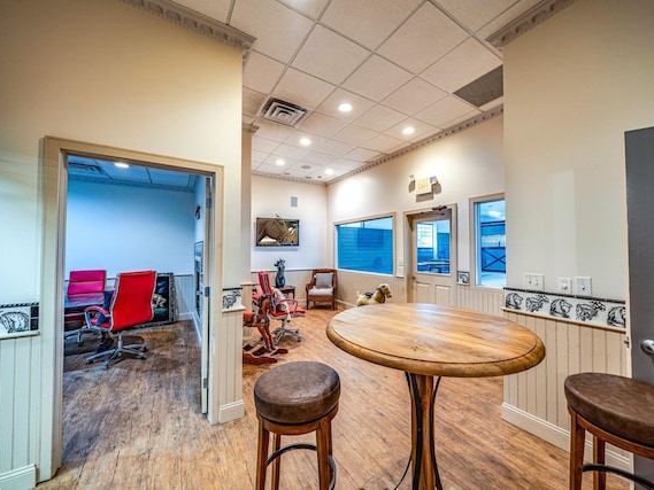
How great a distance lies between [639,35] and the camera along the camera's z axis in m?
1.45

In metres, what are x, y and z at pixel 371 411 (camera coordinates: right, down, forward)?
(0.38, 1.40, 2.19)

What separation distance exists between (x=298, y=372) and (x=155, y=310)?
469 centimetres

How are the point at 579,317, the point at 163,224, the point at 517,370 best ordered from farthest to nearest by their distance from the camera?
the point at 163,224 > the point at 579,317 > the point at 517,370

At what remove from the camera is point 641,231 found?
1179 millimetres

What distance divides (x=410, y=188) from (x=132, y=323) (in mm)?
4396

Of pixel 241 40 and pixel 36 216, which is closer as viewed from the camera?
pixel 36 216

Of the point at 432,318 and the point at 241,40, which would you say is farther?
the point at 241,40

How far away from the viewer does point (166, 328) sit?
15.6ft

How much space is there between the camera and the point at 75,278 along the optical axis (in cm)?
456

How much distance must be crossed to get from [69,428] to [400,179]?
4.83 metres

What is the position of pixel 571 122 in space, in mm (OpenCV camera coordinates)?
(1641, -824, 1700)

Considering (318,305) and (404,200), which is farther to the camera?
(318,305)

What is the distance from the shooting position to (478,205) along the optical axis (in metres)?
3.41

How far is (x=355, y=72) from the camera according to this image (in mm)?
2519

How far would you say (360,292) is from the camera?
5485 millimetres

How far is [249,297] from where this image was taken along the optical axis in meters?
4.01

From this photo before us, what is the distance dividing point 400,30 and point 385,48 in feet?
0.66

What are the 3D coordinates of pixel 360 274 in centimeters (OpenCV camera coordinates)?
(72, 63, 552)

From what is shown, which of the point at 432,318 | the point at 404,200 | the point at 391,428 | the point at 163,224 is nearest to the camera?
the point at 432,318

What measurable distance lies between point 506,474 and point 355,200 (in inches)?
187

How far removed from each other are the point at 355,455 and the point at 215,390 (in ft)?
3.69

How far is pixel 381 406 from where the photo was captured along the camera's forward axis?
2.25 m
